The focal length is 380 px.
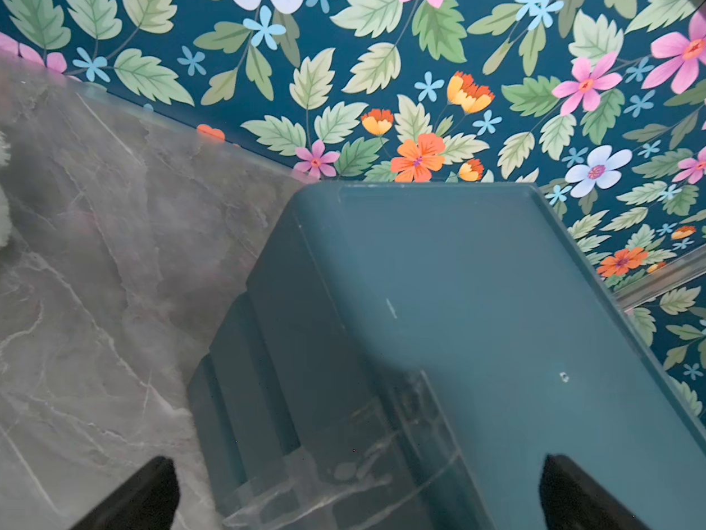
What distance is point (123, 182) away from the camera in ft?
1.178

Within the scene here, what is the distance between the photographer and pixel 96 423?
10.16 inches

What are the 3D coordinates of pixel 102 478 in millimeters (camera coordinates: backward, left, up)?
(-245, 159, -127)

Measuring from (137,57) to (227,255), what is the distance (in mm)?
219

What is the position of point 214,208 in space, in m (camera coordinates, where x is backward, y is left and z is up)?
(-0.394, 0.143, 0.055)

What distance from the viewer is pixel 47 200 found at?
31.7 centimetres

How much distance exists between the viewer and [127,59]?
0.396 meters

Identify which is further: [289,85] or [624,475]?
[289,85]

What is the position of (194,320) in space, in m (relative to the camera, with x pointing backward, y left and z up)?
(-0.324, 0.135, -0.044)

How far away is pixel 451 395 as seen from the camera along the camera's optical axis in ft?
0.386

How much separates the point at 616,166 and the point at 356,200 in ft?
1.808

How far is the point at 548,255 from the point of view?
0.631 ft

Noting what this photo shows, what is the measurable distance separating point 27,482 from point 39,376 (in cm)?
6.0

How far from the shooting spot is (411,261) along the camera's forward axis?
5.71 inches

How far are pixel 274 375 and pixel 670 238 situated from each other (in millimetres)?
790

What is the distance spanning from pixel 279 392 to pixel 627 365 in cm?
16.8

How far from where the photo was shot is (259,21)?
14.79 inches

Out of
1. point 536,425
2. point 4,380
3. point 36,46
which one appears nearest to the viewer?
point 536,425

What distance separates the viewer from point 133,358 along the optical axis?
28.8cm

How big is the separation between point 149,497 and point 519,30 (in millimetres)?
471

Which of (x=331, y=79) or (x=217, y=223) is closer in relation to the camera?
(x=217, y=223)

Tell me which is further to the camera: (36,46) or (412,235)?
(36,46)

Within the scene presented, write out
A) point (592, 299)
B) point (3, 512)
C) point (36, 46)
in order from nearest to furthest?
1. point (592, 299)
2. point (3, 512)
3. point (36, 46)
